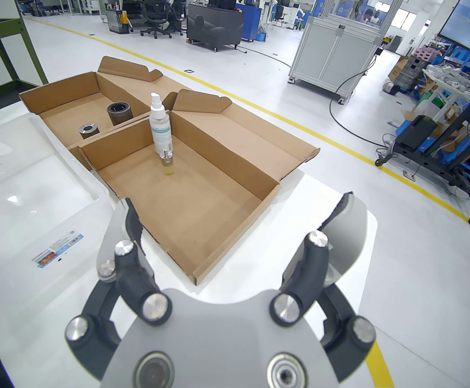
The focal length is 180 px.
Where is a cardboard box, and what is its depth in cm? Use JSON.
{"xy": [230, 159], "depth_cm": 38.2}
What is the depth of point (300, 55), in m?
2.419
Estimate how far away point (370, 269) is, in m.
0.934
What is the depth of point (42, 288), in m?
0.233
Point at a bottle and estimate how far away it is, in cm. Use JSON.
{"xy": [159, 117], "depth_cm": 34.9}
